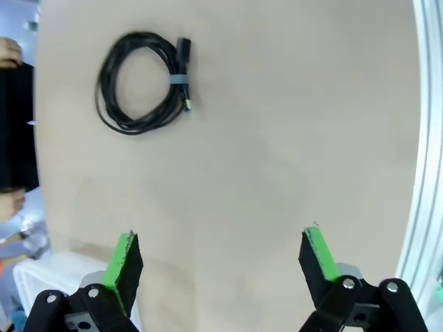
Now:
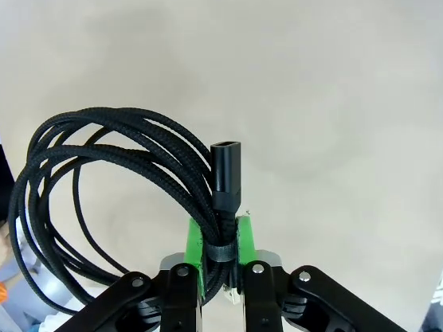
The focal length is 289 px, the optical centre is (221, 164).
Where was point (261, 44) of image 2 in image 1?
[228, 75]
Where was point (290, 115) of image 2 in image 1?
[242, 131]
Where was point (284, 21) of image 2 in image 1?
[247, 59]
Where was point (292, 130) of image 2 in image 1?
[242, 143]
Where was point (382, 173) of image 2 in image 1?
[316, 194]
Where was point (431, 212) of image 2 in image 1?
[368, 243]
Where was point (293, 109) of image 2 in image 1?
[245, 127]
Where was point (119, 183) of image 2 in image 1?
[113, 163]
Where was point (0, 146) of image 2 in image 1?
[33, 125]
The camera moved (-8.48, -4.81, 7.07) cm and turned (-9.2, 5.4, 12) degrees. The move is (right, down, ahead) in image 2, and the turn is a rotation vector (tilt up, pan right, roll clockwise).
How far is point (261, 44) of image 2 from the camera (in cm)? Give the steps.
Match in image 1: (228, 75)
Lens distortion: too large to triangulate
Depth ≈ 23.8 cm
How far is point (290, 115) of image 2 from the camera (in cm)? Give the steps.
Match in image 1: (242, 131)
Lens distortion: small
With the camera's turn undone = (242, 131) rotated by (9.2, -5.4, -12) degrees = (203, 82)
Parallax in x = 203 − 290 = -87 px
Pixels from centre = 203 − 221 = -18 px
Depth = (focal length × move right − pixels from centre × move ahead) / parallax = (289 × (-8.48) − (-18) × 7.07) / (-87) = (-2450.72 − (-127.26)) / (-87) = -2323.46 / (-87) = 26.7 cm
